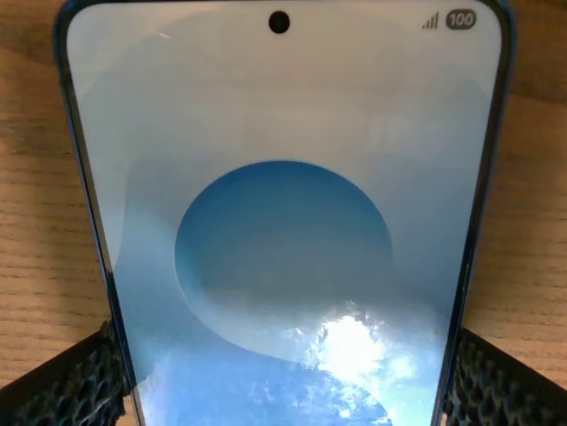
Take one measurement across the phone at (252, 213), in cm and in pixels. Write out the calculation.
Real span: about 7.8 cm
Edges: (91, 213), (480, 213)
Apparent span = 480 - 91 = 389 px
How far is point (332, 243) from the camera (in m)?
0.08
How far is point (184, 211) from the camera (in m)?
0.07
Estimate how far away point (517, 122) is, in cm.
7.5
